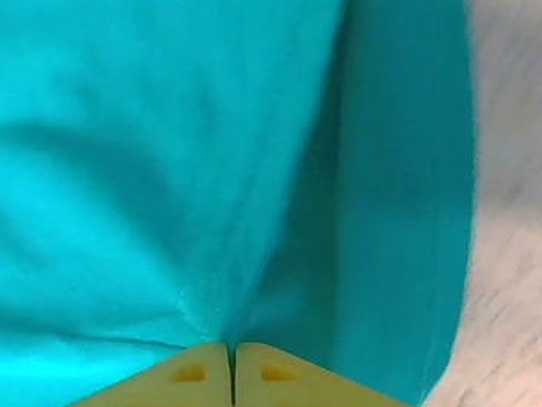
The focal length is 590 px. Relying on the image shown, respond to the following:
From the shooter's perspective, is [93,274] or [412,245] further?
[93,274]

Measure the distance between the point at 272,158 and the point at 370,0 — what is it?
66mm

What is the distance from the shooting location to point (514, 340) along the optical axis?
0.199 metres

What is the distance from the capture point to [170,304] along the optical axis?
0.217 m

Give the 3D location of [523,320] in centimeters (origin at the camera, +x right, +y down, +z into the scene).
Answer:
(8.1, 3.7, 19.9)

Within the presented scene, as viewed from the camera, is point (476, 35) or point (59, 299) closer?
point (476, 35)

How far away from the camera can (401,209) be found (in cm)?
20.4

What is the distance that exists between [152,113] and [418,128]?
0.100 m

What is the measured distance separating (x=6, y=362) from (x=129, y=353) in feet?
0.170

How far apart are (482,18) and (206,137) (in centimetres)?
10.7

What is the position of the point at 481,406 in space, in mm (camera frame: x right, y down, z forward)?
(67, 65, 200)

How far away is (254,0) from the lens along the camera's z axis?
218mm

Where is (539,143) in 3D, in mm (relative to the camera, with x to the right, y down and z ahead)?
(89, -20, 200)

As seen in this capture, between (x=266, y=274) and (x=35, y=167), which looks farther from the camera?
(x=35, y=167)

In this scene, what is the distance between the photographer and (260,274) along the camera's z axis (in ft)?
0.683

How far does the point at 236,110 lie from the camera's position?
0.713ft

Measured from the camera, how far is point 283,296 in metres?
0.206

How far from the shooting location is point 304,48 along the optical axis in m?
0.209

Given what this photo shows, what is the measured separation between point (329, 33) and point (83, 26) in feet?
0.343

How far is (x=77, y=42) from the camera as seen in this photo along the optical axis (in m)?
0.236

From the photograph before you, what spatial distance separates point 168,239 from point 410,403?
100 mm
